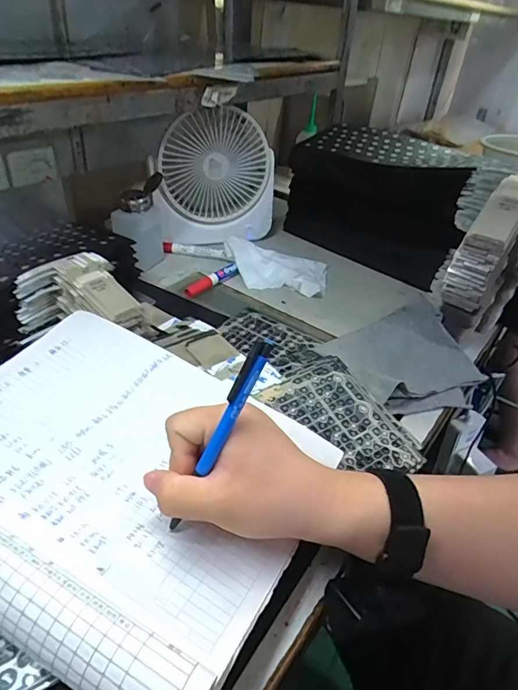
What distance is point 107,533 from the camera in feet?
0.928

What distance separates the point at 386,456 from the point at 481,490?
0.279 ft

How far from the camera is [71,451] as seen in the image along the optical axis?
0.333m

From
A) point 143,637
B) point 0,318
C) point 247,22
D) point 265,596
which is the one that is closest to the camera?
point 143,637

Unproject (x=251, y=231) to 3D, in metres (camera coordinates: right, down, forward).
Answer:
(-0.012, -0.191, 0.748)

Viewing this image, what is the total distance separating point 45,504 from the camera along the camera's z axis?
29.5cm

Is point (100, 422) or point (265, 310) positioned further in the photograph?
point (265, 310)

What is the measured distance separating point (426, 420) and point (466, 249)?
0.194m

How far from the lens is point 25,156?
536mm

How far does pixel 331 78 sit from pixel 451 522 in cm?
71.3

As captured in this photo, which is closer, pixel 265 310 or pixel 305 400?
pixel 305 400

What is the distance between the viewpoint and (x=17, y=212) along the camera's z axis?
57.1cm

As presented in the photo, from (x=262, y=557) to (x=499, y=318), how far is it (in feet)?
1.513

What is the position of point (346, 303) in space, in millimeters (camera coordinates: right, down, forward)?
(122, -58, 619)

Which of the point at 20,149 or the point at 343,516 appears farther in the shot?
the point at 20,149

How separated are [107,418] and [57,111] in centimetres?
27.5

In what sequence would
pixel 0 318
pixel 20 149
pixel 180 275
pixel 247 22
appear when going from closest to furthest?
1. pixel 0 318
2. pixel 20 149
3. pixel 180 275
4. pixel 247 22

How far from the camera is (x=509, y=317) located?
57.9 cm

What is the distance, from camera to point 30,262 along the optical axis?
1.601ft

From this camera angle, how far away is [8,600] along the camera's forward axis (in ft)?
0.747

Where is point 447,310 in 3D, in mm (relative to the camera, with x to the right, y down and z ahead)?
(226, -41, 529)

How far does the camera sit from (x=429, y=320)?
54.1 cm

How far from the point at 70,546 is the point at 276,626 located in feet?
0.460
